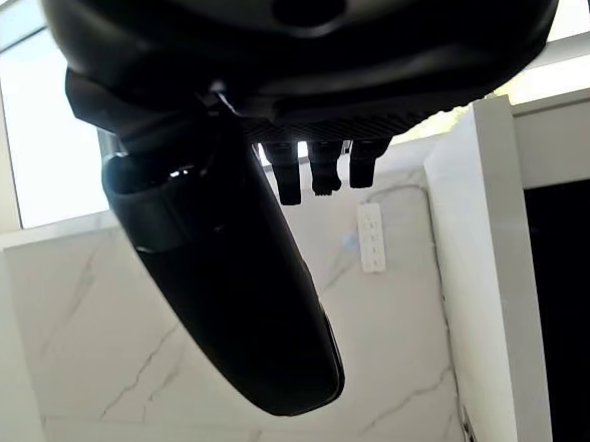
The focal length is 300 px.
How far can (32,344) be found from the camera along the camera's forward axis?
3.865ft

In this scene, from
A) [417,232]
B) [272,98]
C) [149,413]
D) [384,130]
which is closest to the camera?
[272,98]

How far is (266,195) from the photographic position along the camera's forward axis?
0.076 meters

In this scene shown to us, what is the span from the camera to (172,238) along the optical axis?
0.064 m

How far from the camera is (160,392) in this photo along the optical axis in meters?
1.005

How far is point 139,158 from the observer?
6.1 cm

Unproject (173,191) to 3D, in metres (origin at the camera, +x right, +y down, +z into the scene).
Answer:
(-0.024, -0.006, 0.060)

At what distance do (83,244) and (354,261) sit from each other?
954mm

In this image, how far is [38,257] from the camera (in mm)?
1145

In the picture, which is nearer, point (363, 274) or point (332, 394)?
point (332, 394)

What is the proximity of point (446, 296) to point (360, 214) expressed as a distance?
11.37 inches

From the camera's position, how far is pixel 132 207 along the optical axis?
0.062 metres

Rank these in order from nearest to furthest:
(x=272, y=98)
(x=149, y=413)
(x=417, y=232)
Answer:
1. (x=272, y=98)
2. (x=417, y=232)
3. (x=149, y=413)

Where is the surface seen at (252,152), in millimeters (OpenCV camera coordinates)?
(-11, -17, 75)

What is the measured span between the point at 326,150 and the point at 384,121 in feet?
0.253

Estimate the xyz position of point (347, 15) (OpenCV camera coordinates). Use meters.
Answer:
(0.008, -0.031, 0.046)

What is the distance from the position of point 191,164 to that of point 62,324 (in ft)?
4.658

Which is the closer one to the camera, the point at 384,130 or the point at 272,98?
the point at 272,98

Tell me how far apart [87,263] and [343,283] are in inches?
35.67

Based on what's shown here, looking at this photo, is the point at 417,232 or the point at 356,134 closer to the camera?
the point at 356,134

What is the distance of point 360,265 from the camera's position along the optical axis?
0.829 m

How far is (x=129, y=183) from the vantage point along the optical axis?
0.061 m

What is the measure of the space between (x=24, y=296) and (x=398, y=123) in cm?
159.0
